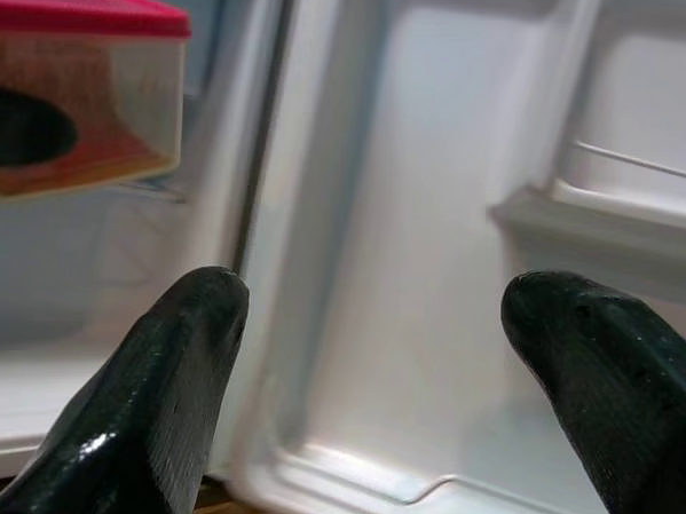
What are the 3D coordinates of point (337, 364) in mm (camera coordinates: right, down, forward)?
(-4, 69, 300)

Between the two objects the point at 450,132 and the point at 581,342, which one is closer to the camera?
the point at 581,342

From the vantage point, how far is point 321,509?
266 millimetres

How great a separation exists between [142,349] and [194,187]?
13.87 inches

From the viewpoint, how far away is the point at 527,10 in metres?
0.237

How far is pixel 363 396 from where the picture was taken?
0.963ft

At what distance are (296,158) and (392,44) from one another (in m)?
0.090

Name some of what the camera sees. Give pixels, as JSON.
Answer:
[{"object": "container", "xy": [77, 88]}]

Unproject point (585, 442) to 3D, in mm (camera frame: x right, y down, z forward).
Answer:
(41, 31, 78)

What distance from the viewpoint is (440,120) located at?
266mm

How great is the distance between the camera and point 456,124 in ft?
0.858

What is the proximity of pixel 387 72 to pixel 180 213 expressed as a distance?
0.231 metres

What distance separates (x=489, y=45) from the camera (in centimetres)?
24.9

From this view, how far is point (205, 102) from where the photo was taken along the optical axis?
384mm

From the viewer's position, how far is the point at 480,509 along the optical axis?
26.4 centimetres

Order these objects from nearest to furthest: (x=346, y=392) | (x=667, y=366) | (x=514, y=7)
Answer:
1. (x=667, y=366)
2. (x=514, y=7)
3. (x=346, y=392)

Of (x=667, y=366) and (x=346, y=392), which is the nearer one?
(x=667, y=366)

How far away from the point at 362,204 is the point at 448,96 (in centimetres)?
8.0
